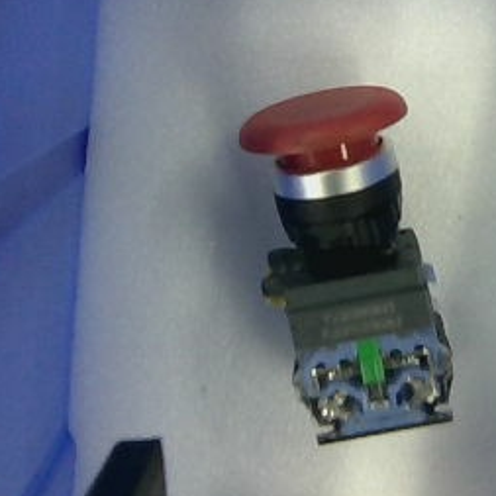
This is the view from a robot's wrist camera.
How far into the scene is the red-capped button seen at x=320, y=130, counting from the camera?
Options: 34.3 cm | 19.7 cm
19.7 cm
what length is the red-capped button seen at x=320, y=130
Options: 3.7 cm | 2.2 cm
3.7 cm
